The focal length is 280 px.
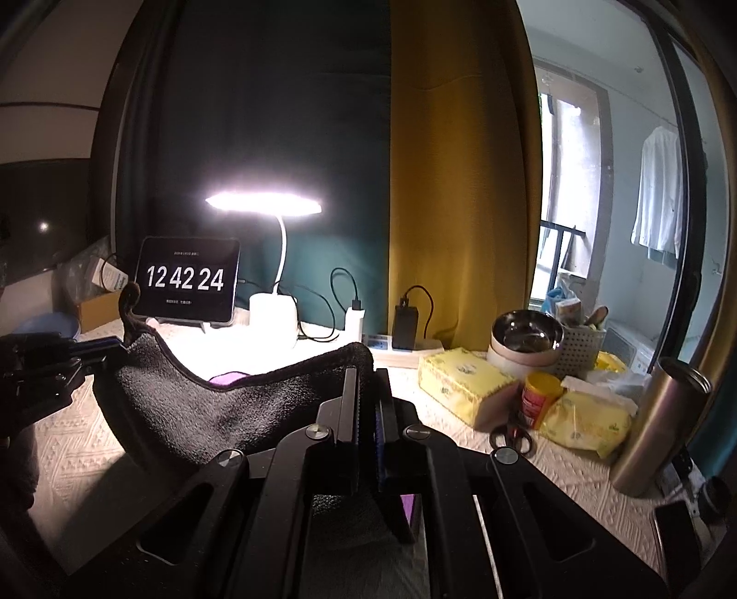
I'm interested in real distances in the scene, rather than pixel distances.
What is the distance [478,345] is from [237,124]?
66.3 cm

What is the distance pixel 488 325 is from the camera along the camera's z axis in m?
0.480

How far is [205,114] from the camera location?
0.461 metres

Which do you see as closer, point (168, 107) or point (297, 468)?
point (297, 468)

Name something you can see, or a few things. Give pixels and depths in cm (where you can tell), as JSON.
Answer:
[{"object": "yellow tissue pack", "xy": [465, 378], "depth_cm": 34.9}, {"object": "metal bowl", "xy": [525, 331], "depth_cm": 40.6}, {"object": "steel tumbler", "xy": [659, 424]}]

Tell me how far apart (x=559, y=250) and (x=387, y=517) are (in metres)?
2.500

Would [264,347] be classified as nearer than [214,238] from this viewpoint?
Yes

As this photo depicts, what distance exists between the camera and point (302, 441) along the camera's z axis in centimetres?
7.1

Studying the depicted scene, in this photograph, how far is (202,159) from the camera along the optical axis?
1.634 feet

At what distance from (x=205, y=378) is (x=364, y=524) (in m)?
0.359

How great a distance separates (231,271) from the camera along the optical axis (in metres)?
0.537

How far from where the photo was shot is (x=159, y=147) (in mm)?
487

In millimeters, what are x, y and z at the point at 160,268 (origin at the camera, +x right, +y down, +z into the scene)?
(-441, -71, 496)

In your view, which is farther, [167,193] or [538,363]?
[167,193]

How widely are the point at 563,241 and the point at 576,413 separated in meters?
2.268

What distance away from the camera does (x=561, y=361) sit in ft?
1.234

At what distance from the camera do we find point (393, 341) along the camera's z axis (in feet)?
1.568

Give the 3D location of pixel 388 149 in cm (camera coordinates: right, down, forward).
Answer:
(4.1, -26.5, 44.3)
